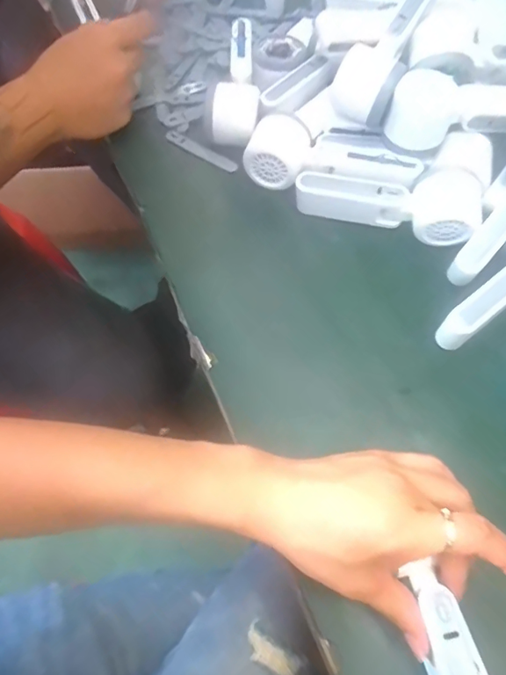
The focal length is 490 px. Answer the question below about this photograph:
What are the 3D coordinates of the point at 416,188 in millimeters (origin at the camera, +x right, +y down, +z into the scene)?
(153, -139, 458)

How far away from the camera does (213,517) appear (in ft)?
0.99

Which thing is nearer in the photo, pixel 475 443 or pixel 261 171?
pixel 475 443

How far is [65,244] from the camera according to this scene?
1.14 meters

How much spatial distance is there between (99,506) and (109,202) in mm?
941

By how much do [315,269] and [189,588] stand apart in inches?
13.79

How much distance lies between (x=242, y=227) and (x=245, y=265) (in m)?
0.04

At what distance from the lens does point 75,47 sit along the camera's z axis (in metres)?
0.46

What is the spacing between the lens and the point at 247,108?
513 mm

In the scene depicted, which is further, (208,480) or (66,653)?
(66,653)

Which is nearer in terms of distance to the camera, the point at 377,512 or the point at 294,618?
the point at 377,512

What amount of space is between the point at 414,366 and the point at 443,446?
0.232ft

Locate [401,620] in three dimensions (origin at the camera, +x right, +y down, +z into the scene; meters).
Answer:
(0.090, 0.171, 0.297)

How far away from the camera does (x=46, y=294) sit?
561 millimetres

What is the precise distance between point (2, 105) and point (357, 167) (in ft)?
1.08

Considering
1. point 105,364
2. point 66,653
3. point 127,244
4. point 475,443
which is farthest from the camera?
point 127,244

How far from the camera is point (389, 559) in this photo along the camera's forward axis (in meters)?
0.28

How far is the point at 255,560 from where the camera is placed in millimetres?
486

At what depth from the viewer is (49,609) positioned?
1.491 ft

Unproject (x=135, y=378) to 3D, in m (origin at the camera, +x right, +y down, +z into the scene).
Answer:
(-0.157, 0.055, 0.657)

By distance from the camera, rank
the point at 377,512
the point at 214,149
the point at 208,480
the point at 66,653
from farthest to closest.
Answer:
the point at 214,149, the point at 66,653, the point at 208,480, the point at 377,512

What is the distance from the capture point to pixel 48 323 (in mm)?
581

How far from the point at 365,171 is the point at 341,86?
83 millimetres
